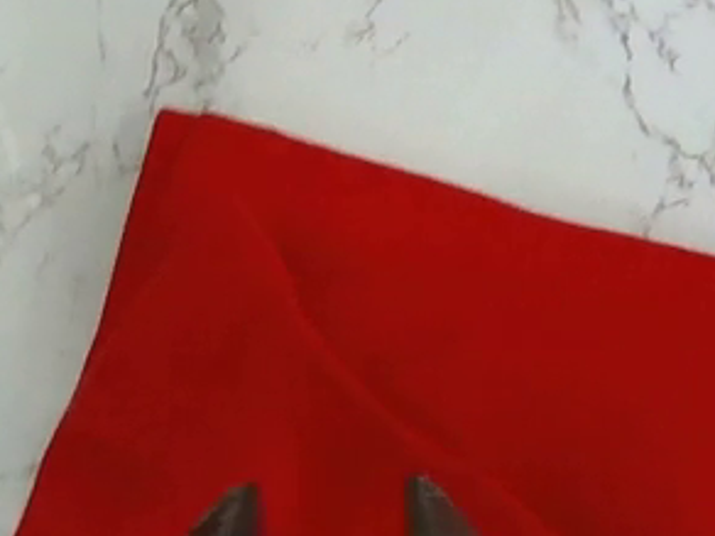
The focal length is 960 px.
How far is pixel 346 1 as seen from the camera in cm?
26.1

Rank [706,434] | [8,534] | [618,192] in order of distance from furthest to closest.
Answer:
1. [618,192]
2. [706,434]
3. [8,534]

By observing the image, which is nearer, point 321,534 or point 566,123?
point 321,534

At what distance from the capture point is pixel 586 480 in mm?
221

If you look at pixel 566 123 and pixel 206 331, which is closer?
pixel 206 331

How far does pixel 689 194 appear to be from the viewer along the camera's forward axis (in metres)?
0.254

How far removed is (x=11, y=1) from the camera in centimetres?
25.1

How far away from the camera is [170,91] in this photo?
0.812ft

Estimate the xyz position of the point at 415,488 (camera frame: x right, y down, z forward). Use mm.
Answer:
(9, 33, 142)

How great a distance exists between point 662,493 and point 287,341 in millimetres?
95

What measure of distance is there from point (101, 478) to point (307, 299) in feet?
0.205

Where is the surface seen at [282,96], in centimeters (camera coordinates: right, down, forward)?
(-1.9, -4.3, 25.0)

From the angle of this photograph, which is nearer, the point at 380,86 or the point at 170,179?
the point at 170,179

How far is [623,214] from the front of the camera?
0.250 meters

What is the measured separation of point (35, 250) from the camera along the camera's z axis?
0.230 m

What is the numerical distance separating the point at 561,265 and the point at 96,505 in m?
0.124

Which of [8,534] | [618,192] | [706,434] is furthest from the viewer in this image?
[618,192]

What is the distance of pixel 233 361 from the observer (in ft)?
0.727

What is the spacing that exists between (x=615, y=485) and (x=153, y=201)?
0.417 ft

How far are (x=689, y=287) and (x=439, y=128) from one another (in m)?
0.074

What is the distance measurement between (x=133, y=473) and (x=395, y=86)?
0.387 feet

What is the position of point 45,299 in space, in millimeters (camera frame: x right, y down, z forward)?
(-74, 8, 226)

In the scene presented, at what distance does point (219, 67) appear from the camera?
0.251m
